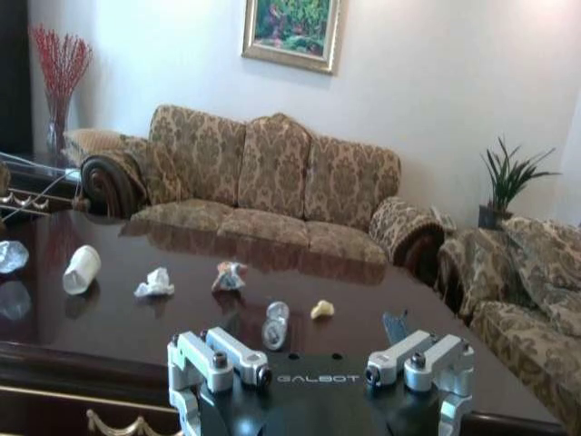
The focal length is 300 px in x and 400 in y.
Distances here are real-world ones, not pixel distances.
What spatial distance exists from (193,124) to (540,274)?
2352 mm

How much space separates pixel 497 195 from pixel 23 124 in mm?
4154

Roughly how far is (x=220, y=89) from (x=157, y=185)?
1.001 metres

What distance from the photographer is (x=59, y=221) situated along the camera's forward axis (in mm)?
1257

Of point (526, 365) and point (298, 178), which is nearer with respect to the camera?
point (526, 365)

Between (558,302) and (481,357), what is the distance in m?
0.726

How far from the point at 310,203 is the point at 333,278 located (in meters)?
1.205

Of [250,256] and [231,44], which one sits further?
[231,44]

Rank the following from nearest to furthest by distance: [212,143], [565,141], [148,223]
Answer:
[148,223] < [212,143] < [565,141]

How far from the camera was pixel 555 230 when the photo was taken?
1.472 metres

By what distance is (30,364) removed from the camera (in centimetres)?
61.5

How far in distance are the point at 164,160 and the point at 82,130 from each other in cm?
76.8

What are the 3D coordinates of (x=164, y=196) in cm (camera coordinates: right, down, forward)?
(-87.9, -12.5, 201.0)

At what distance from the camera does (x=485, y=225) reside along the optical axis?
2.574 metres

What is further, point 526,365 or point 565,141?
point 565,141

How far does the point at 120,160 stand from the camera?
1853mm

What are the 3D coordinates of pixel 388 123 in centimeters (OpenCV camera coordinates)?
(87.3, -66.4, 269.2)

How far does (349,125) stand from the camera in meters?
2.693

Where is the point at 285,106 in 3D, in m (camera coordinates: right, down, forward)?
(-0.072, -0.774, 2.665)

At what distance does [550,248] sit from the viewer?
1387 mm

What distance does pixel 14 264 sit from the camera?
2.594 ft

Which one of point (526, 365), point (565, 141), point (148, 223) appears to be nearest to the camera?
point (526, 365)

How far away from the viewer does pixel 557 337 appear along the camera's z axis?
1.192m
